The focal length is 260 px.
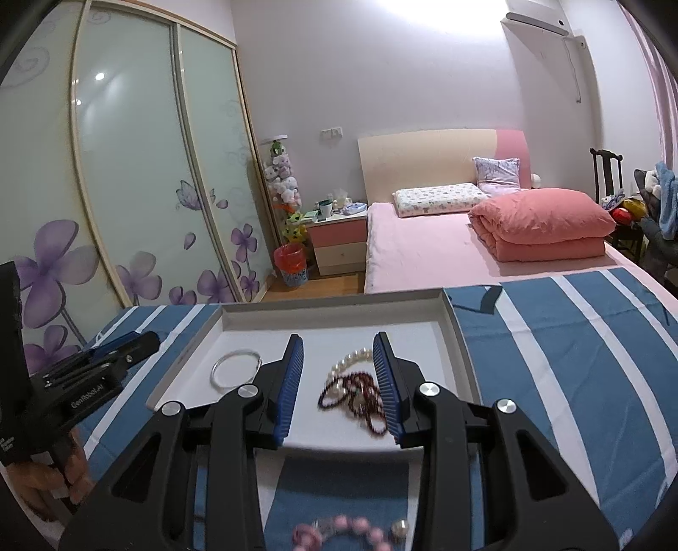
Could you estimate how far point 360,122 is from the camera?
1859 millimetres

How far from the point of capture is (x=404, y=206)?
1661mm

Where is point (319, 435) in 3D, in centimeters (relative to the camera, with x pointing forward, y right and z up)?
(19.8, -1.7, -14.1)

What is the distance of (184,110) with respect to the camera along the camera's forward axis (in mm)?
1137

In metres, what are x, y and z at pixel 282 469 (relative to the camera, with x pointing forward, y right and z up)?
(0.170, -0.047, -0.162)

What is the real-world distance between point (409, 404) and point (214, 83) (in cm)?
220.4

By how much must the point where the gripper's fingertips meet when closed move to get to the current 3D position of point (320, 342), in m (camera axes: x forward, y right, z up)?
(0.187, -0.024, -0.046)

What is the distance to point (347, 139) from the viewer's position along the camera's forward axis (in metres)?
1.939

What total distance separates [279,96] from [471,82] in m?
1.642

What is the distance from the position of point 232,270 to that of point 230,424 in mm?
1708

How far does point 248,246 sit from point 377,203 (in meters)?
1.075

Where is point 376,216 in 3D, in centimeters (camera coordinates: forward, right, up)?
(179.1, 26.5, 40.7)

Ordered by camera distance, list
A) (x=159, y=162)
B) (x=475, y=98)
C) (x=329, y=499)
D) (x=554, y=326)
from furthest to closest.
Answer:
(x=475, y=98) > (x=159, y=162) > (x=554, y=326) > (x=329, y=499)

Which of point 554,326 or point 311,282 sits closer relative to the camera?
point 554,326

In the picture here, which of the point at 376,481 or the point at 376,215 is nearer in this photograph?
the point at 376,481

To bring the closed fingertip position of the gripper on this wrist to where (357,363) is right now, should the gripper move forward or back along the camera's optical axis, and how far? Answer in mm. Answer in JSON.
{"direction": "forward", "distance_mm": 142}

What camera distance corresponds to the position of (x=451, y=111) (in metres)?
1.686

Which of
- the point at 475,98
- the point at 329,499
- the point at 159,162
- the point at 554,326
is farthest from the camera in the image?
the point at 475,98

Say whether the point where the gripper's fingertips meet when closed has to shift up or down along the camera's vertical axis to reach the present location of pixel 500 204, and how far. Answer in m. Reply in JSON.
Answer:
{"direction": "up", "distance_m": 0.359}

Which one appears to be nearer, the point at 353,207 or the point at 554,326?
the point at 554,326

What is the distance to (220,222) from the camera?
1556mm

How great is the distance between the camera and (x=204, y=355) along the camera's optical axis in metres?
0.319

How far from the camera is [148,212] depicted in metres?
0.994

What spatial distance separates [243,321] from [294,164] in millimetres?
2009

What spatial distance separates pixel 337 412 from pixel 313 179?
213.9 centimetres

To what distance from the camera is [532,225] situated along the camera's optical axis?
32.81 inches

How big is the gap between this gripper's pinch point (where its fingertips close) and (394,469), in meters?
0.124
